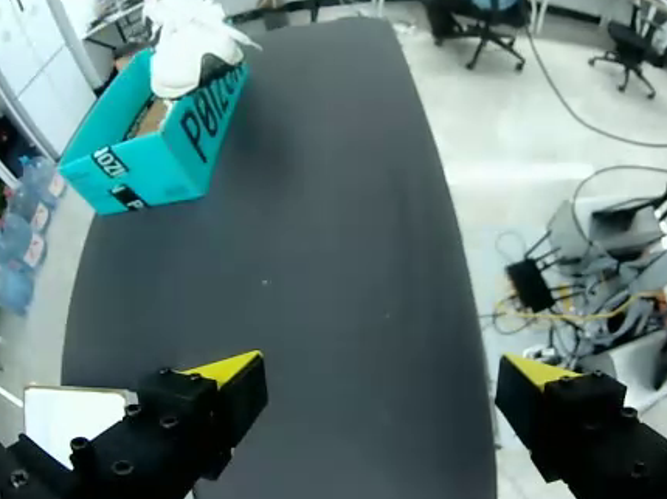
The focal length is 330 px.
Is the spot at pixel (x=593, y=355) nearer to the point the photo was taken from than the bare table near (x=323, y=239)? No
Of the spot at pixel (x=509, y=106) and the spot at pixel (x=238, y=453), which is a longer way from the camera? The spot at pixel (x=509, y=106) sits farther back.
What's the spatial distance between the spot at pixel (x=593, y=355) and the bare table near (x=323, y=239)? I get 37.6 inches.
Identify whichever of the spot at pixel (x=585, y=234) and the spot at pixel (x=518, y=50) lies farther from the camera. I'd go with the spot at pixel (x=518, y=50).
How far is the spot at pixel (x=314, y=135) to the spot at pixel (x=518, y=50)? About 94.0 inches apart.
The spot at pixel (x=314, y=135) nearer to the lens than the spot at pixel (x=487, y=327)? Yes
Please estimate how far the spot at pixel (x=238, y=453) lies from the spot at pixel (x=487, y=327). Somewhere around 34.3 inches.
